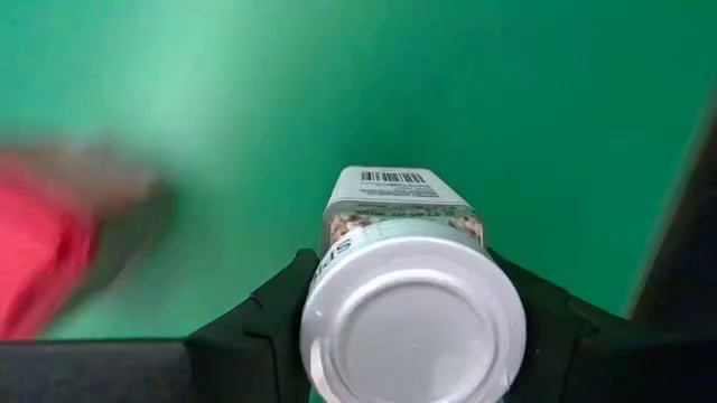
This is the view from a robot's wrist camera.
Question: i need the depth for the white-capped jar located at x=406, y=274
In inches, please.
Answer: Close to 2.6 inches.

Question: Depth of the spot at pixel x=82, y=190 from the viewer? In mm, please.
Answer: Roughly 152 millimetres from the viewpoint.

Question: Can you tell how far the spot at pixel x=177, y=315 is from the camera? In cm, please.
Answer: The spot at pixel x=177, y=315 sits about 16.6 centimetres away.

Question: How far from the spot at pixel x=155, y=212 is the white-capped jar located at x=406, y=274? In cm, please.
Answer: Around 13.9 centimetres.

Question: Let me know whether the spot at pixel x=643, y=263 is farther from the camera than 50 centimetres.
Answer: No

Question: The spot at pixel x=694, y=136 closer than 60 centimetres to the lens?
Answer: Yes

